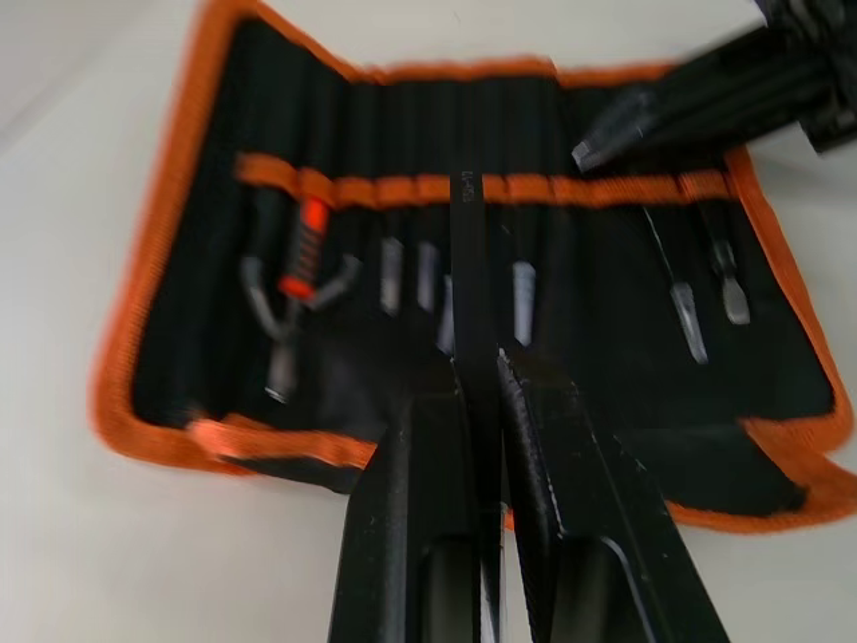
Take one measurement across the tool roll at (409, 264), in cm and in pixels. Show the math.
Actual span: about 21.2 cm
Endpoints: (145, 222), (819, 331)
Apparent span = sqrt((819 - 145)^2 + (331 - 222)^2) = 683 px
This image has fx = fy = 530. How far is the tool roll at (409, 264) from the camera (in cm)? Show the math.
Depth = focal length * actual span / apparent span = 530 * 21.2 / 683 = 16.5 cm
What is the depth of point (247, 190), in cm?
18.0
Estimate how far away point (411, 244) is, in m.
0.184
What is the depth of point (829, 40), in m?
0.152
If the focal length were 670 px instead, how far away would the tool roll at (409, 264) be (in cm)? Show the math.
Depth = focal length * actual span / apparent span = 670 * 21.2 / 683 = 20.8 cm
